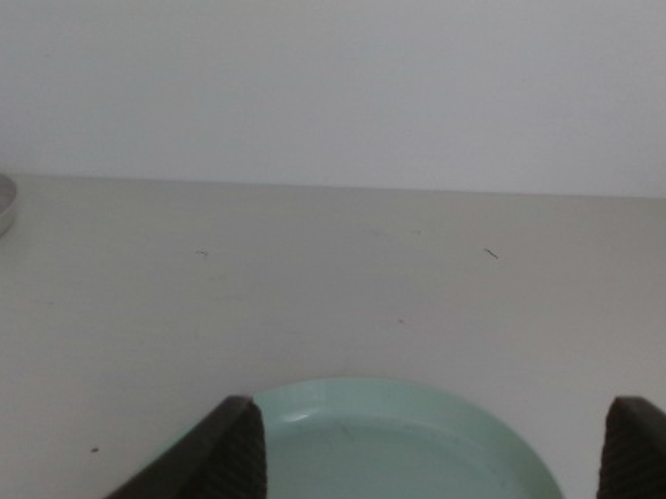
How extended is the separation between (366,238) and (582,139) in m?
0.21

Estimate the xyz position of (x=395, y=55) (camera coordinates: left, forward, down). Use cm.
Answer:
(-5.2, 60.8, -16.2)

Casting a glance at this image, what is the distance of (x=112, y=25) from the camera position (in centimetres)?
63.0

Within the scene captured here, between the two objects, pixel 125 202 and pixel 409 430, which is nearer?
pixel 409 430

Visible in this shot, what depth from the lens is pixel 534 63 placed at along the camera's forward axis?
594 mm

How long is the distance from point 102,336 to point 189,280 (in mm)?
82

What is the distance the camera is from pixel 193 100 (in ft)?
2.14

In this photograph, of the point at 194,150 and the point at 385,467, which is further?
the point at 194,150

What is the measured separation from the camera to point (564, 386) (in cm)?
39.3

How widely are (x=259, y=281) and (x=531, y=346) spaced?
193mm

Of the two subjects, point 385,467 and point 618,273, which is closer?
point 385,467

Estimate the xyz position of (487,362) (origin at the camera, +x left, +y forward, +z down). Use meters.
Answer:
(-0.089, 0.417, 0.066)

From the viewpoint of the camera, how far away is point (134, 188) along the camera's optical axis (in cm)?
68.1

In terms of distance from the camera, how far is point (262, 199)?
653 millimetres

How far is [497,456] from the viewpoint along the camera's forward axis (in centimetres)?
33.0

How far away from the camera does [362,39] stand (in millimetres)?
605

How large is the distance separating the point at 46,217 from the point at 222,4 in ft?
0.75
